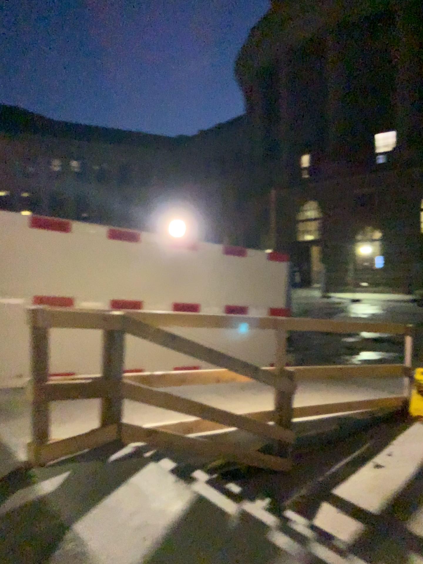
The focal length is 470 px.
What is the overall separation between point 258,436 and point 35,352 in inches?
96.6

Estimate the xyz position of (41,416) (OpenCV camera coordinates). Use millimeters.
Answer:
(-1173, 978, 3297)

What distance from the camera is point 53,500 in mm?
2746

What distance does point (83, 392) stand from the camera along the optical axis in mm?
3504

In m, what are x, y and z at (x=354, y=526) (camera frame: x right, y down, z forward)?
(1.14, 1.98, 3.74)

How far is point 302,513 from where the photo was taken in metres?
3.90

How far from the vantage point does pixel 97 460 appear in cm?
325

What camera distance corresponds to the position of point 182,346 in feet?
13.0

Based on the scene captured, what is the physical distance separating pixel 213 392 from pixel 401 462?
2.08 metres

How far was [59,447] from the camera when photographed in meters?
3.47

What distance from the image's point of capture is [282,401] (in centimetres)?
479

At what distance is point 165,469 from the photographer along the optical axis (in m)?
3.13

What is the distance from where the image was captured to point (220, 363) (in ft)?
14.0

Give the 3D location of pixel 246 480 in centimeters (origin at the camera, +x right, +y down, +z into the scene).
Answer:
(33, 185, 429)

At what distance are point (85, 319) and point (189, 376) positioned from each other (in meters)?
1.23

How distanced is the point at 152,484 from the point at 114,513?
351mm
